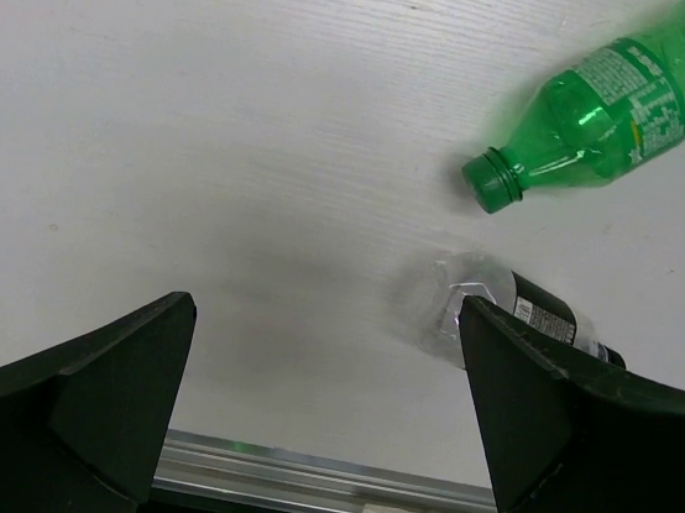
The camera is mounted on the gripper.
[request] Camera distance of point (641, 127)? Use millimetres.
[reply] 214
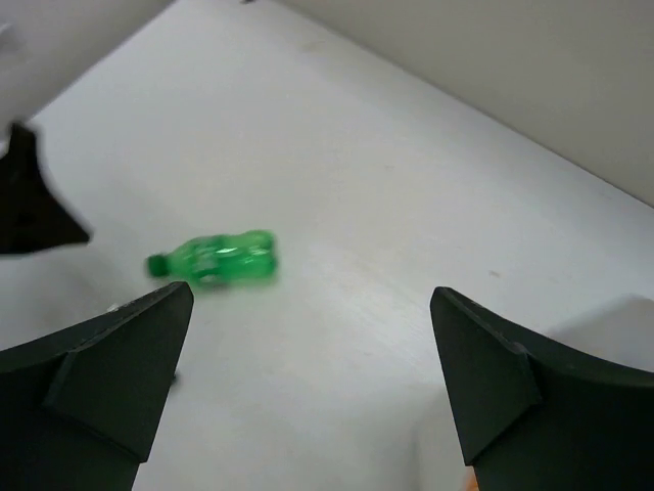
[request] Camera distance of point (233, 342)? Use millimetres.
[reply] 500
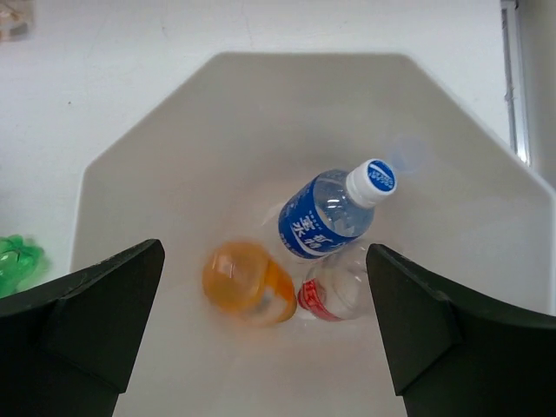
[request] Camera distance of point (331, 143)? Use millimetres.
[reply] 240
